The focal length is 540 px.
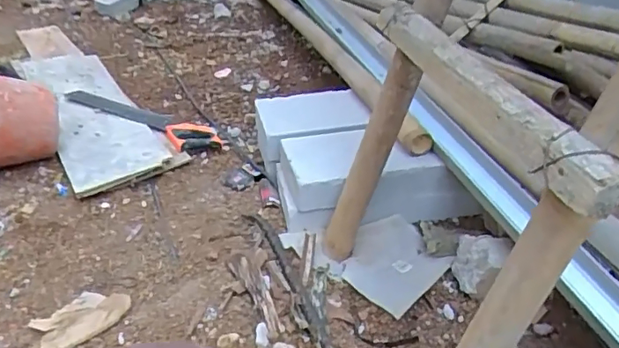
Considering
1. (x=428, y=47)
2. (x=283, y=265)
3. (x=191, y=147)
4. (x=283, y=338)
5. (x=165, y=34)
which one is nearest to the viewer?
(x=428, y=47)

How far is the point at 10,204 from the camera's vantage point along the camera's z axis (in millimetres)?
1241

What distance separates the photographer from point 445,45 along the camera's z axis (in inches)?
30.28

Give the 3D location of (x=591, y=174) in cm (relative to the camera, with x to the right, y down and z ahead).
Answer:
(27.7, 0.1, 52.1)

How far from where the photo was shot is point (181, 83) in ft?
5.527

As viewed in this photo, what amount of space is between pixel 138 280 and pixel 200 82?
0.825 metres

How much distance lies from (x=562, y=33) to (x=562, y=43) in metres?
0.031

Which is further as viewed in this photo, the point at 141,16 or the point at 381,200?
the point at 141,16

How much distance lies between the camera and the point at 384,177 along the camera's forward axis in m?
1.146

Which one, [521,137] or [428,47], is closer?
[521,137]

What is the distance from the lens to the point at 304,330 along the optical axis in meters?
0.944

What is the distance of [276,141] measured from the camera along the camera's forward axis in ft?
4.083

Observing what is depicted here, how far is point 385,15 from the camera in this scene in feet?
2.848

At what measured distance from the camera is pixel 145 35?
2.035 metres

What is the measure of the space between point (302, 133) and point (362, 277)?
1.239ft

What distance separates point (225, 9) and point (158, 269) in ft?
4.805

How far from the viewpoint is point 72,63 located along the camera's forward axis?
69.48 inches

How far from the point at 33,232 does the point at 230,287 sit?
0.471 meters

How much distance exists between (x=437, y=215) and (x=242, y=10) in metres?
1.435

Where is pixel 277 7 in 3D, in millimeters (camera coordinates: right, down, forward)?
(-121, -636, 2044)

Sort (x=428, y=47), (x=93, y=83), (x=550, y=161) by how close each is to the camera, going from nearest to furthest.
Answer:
(x=550, y=161) < (x=428, y=47) < (x=93, y=83)

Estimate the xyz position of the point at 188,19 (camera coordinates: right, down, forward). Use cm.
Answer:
(-49.4, -63.1, 219.8)

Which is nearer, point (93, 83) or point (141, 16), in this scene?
point (93, 83)
